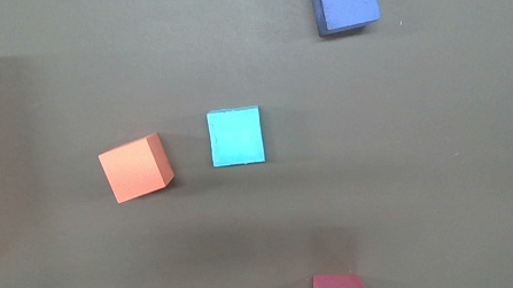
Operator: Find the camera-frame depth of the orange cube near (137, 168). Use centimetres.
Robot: 50.0 cm
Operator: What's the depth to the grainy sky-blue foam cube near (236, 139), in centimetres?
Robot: 49.7 cm
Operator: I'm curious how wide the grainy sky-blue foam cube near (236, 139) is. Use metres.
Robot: 0.056 m
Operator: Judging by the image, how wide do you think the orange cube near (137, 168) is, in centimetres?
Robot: 7.5 cm
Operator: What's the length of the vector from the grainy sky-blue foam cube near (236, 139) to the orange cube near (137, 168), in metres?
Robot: 0.117 m
